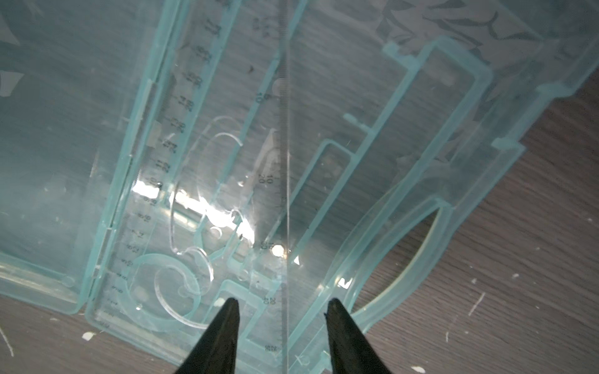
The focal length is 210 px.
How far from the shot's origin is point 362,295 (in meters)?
0.125

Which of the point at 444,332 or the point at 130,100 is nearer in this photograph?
the point at 130,100

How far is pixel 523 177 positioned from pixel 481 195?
19 millimetres

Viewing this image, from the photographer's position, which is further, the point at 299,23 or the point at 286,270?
the point at 286,270

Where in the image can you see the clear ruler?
[270,182]

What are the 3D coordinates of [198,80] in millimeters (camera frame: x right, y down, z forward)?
(-43, -47, 99)

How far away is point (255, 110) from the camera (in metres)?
0.101

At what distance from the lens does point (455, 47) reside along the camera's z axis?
0.289ft

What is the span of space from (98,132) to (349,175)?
0.131 metres

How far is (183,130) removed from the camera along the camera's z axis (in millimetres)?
106

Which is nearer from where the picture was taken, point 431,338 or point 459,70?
point 459,70

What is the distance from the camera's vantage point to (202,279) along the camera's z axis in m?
0.130

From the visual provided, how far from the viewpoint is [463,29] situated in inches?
3.40

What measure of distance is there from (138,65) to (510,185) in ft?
0.613

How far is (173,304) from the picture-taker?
5.38 inches

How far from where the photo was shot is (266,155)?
10.6 cm

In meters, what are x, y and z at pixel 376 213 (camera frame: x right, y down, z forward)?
(0.045, 0.012, 0.110)

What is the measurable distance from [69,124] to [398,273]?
193mm
